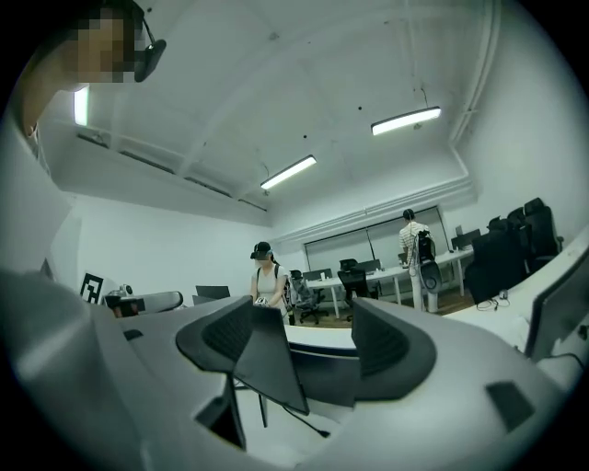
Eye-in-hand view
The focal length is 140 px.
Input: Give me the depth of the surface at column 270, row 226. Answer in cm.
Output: 432.6 cm.
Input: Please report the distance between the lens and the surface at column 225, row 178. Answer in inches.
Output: 115.4 in.
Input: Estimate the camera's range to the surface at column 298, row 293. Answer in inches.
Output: 102.7 in.
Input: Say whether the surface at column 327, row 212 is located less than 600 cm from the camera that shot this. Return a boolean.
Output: True
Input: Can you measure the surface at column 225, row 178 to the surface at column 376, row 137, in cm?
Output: 343.0 cm.
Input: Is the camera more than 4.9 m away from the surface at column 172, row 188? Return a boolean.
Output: False
